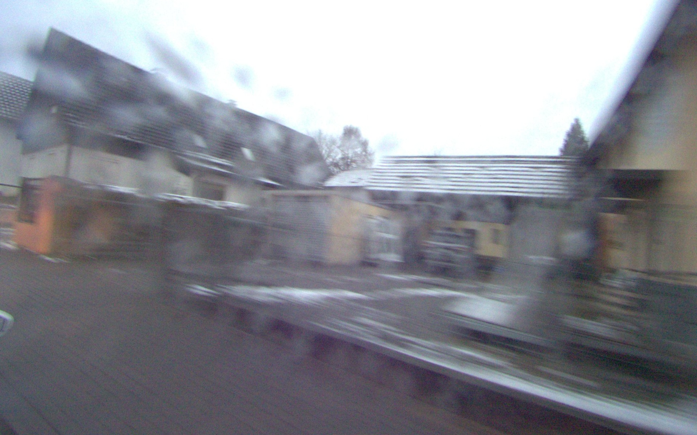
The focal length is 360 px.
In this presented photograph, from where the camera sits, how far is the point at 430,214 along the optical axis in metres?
19.6

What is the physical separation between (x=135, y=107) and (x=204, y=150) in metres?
3.98

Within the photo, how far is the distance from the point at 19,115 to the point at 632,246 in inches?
1245

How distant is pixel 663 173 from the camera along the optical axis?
7.11m

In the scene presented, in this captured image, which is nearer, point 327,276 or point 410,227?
point 327,276

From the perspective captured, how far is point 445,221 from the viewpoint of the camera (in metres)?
19.2

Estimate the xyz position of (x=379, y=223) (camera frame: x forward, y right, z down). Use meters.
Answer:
(13.20, 1.08, -0.14)

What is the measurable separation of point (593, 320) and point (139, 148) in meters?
19.8

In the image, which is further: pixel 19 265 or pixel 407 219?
pixel 407 219

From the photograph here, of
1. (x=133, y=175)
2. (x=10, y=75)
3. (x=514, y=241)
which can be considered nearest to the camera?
(x=133, y=175)

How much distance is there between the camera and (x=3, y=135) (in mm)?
21419

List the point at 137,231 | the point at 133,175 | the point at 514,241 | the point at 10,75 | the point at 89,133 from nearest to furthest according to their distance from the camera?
the point at 137,231, the point at 89,133, the point at 133,175, the point at 514,241, the point at 10,75

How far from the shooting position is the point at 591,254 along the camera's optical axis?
1864 cm

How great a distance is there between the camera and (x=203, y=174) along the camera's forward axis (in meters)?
18.4

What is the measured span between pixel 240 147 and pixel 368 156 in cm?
4760

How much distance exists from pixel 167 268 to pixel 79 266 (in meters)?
3.06

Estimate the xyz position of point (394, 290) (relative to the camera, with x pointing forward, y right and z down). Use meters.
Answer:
(7.68, 0.96, 1.32)

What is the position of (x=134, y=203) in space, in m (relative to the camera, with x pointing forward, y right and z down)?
(9.13, -5.50, -0.58)

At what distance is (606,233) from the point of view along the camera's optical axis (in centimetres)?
1467

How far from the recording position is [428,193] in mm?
18233

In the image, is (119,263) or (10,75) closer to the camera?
(119,263)

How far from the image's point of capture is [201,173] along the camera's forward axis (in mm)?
18265

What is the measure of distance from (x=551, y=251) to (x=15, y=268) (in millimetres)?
8451
